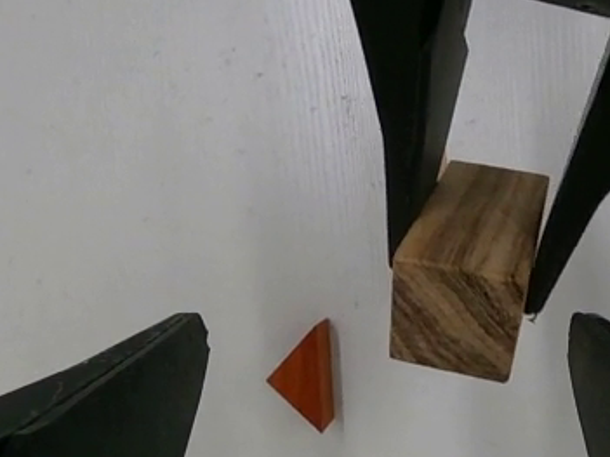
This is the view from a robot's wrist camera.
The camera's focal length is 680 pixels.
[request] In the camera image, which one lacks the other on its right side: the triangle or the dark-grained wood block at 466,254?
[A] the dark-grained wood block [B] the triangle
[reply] A
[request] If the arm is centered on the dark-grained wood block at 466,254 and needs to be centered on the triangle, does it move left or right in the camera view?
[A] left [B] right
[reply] A
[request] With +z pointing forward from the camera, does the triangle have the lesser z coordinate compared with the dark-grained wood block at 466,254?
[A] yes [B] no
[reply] B
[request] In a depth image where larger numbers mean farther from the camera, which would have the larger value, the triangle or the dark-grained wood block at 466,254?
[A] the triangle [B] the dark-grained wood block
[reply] A
